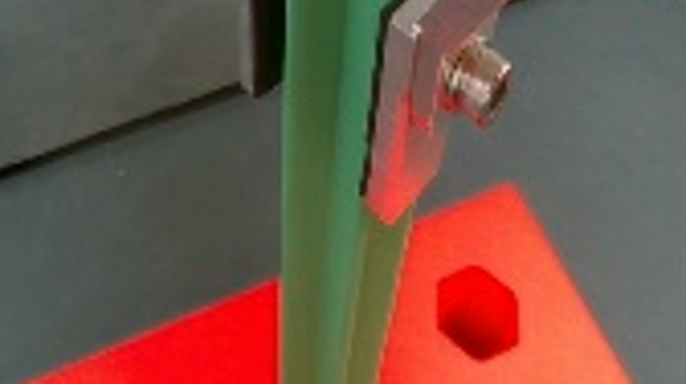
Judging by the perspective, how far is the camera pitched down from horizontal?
approximately 48 degrees
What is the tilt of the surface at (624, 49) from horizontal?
approximately 0 degrees
